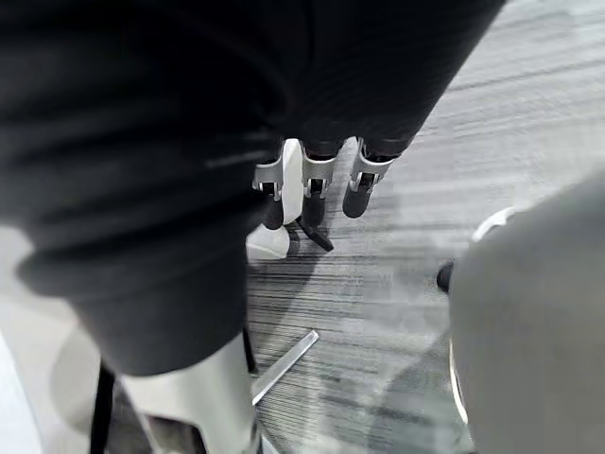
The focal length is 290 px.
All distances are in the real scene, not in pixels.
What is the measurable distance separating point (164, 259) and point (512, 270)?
0.636 feet

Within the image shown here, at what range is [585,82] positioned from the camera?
47.7cm

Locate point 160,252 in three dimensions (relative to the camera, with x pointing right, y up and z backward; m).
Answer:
(-0.021, -0.002, -0.046)

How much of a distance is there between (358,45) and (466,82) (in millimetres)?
667

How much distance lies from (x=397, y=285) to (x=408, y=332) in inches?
3.49

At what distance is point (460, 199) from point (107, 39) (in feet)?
1.960

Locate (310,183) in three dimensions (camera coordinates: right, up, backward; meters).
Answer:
(0.011, 0.036, -0.188)

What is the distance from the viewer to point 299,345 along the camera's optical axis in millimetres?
602

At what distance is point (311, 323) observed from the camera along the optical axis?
60.8cm

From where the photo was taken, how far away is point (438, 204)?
543mm

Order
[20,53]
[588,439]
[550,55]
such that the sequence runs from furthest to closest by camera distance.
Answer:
1. [550,55]
2. [588,439]
3. [20,53]

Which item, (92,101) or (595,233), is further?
(595,233)

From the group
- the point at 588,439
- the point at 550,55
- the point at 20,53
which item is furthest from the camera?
the point at 550,55

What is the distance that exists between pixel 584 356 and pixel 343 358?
478mm

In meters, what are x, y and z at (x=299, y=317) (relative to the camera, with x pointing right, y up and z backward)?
(0.011, -0.173, -0.621)

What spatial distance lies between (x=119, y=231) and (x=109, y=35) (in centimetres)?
2.5

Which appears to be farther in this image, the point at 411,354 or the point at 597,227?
the point at 411,354

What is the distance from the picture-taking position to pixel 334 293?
59.9 centimetres

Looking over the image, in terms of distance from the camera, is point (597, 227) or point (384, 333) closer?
point (597, 227)

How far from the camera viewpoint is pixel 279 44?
42 mm

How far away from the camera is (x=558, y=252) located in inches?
5.86

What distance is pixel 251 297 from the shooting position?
675 mm

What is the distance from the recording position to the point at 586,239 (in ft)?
0.458
